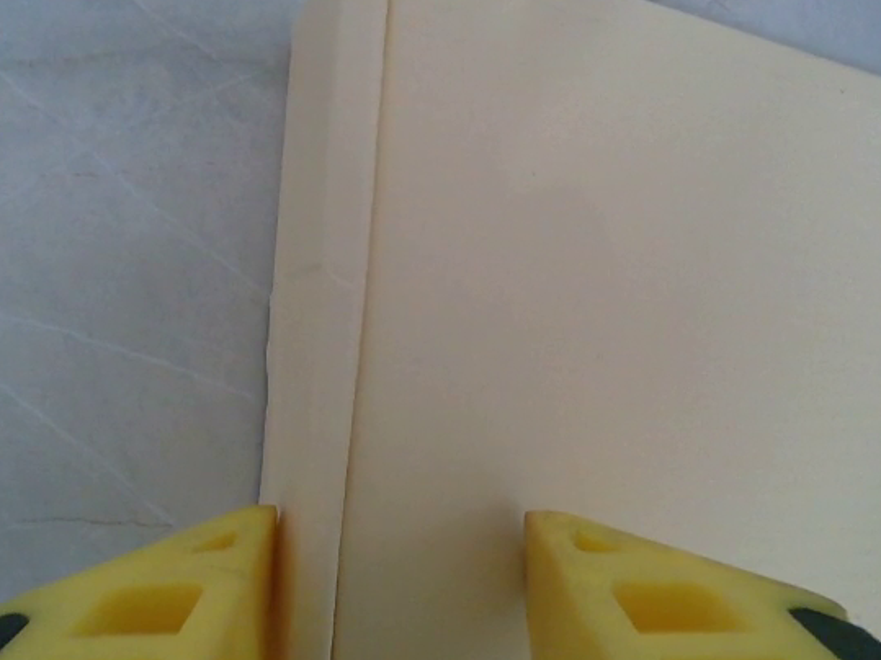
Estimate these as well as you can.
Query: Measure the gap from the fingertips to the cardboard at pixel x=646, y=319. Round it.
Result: ~2 inches
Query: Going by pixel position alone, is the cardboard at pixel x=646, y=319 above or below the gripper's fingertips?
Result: above
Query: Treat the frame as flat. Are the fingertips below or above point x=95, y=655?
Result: above
